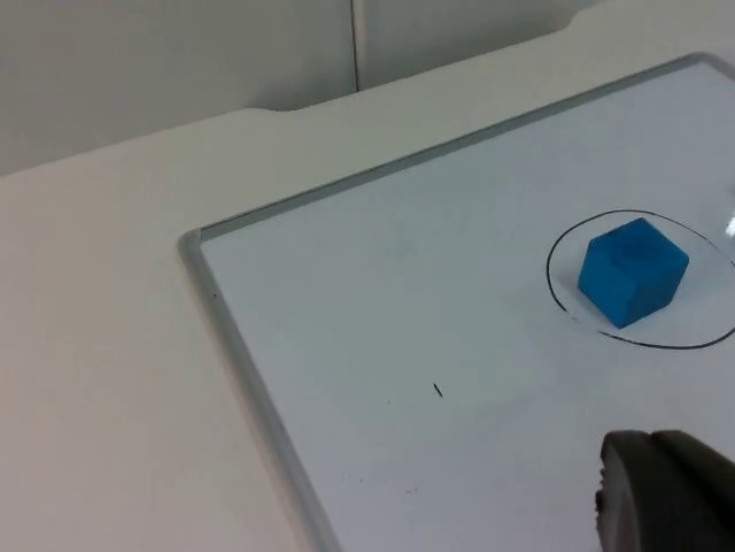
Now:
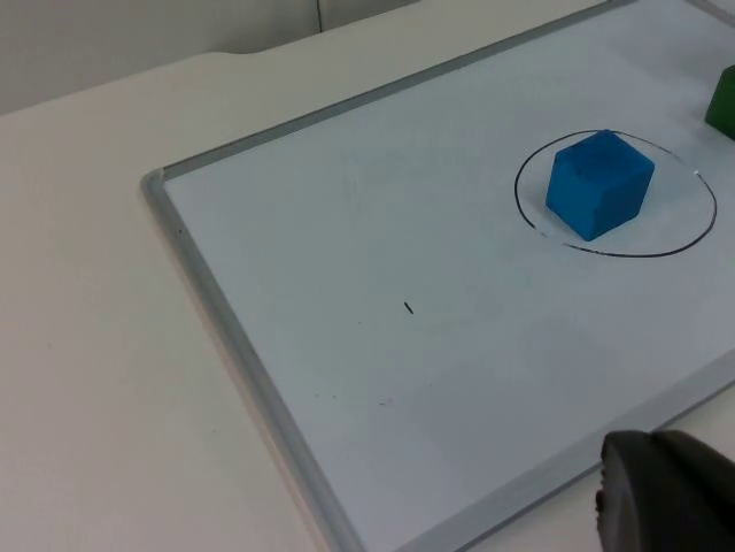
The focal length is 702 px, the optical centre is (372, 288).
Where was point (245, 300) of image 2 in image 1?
[275, 372]
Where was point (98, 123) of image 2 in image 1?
[139, 177]
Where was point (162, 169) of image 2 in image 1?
[199, 230]
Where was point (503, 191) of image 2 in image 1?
[535, 270]
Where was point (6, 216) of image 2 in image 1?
[46, 270]
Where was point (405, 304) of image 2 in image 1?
[435, 385]
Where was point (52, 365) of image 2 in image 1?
[84, 429]
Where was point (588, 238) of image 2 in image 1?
[620, 325]
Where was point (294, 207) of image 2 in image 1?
[327, 275]
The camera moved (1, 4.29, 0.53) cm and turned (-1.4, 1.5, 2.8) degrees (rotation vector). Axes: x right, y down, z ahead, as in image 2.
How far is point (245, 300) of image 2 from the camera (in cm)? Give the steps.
Match in image 1: (275, 372)
Lens distortion: small
Corrected for the turn = (275, 372) rotated by (1.4, -1.5, -2.8) degrees = (260, 360)
Parallax in y = 360 - 300 = 60 px
Pixels from centre = 360 - 288 = 72 px
Depth = (focal length × move down - pixels from centre × move ahead) / parallax = (702 × 4.29 - 72 × 0.53) / 60 = (3011.58 - 38.16) / 60 = 2973.42 / 60 = 49.6 cm
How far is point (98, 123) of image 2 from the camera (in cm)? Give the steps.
Match in image 1: (139, 177)
Lens distortion: small
Corrected for the turn = (139, 177) rotated by (1.4, -1.5, -2.8) degrees = (112, 170)
Parallax in y = 170 - 123 = 47 px
Pixels from centre = 170 - 288 = -118 px
Depth = (focal length × move down - pixels from centre × move ahead) / parallax = (702 × 4.29 - (-118) × 0.53) / 47 = (3011.58 - (-62.54)) / 47 = 3074.12 / 47 = 65.4 cm
